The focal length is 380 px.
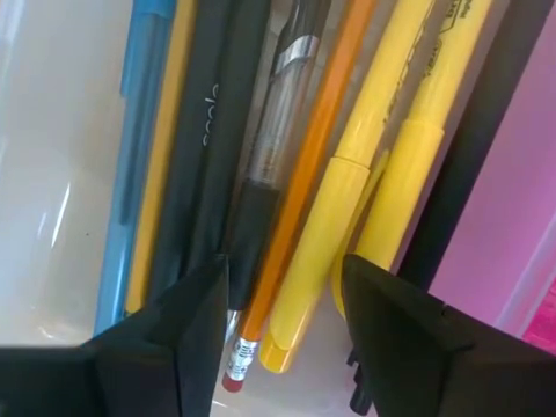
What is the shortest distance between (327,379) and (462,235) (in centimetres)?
6.6

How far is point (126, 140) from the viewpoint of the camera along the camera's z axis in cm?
10.3

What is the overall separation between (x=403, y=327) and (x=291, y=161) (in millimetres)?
57

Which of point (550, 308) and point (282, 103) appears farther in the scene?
point (550, 308)

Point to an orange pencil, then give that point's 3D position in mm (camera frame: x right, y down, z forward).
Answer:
(304, 174), at (7, -9, 105)

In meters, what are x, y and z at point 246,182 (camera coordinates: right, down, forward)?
(-0.009, -0.007, 0.104)

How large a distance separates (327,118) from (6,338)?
137mm

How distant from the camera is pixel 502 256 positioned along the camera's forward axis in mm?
124

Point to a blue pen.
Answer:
[133, 174]

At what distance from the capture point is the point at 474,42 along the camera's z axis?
98 millimetres

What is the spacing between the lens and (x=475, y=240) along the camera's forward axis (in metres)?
0.12

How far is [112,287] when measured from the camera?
10.6 centimetres

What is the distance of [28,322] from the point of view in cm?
12.9

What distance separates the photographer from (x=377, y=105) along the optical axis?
0.317ft

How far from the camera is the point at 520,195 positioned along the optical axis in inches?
4.74

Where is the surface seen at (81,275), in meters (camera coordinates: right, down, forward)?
(-0.068, 0.023, 0.126)

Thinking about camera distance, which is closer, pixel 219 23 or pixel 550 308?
pixel 219 23

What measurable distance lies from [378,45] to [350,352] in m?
0.10
